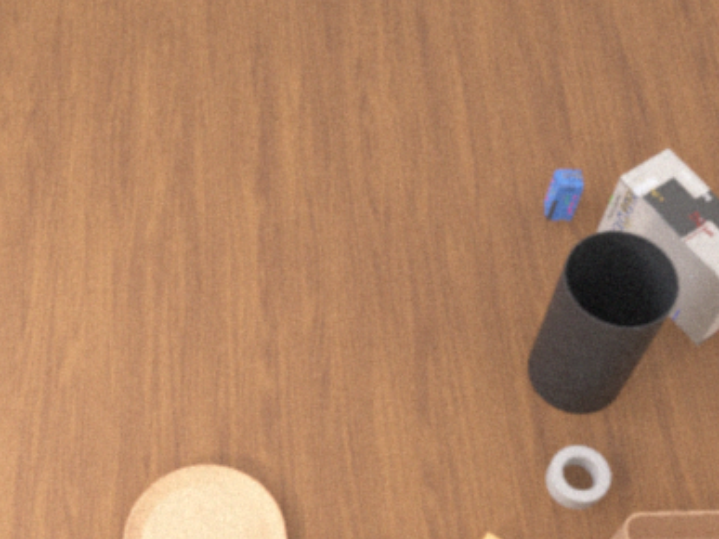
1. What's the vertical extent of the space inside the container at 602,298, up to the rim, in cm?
16.0 centimeters
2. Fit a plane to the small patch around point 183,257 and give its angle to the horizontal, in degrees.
0°
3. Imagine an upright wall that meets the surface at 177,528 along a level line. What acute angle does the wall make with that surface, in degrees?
90°
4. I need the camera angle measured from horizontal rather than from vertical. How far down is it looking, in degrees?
58°
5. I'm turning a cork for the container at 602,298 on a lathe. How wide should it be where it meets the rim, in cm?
8.8 centimeters
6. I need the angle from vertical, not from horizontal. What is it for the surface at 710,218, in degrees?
90°
